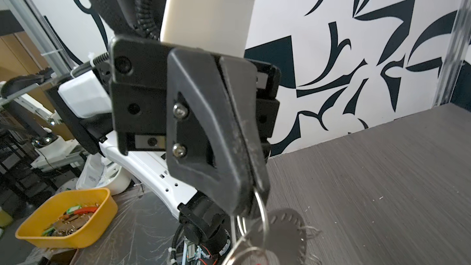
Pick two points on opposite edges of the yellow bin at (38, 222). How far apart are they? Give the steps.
Actual size ≈ 25.5 cm
Edge pixels: (23, 222), (114, 216)
Size in pixels = √((114 - 23)² + (222 - 216)²) = 91 px
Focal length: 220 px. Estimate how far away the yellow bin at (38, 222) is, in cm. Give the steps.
Depth = focal length × actual size / size in pixels = 220 × 25.5 / 91 = 61.6 cm
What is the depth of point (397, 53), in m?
0.638
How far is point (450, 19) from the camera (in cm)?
60.4
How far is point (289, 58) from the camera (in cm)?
60.3
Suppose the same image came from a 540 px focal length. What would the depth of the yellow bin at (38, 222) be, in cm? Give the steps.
Depth = focal length × actual size / size in pixels = 540 × 25.5 / 91 = 151.3 cm
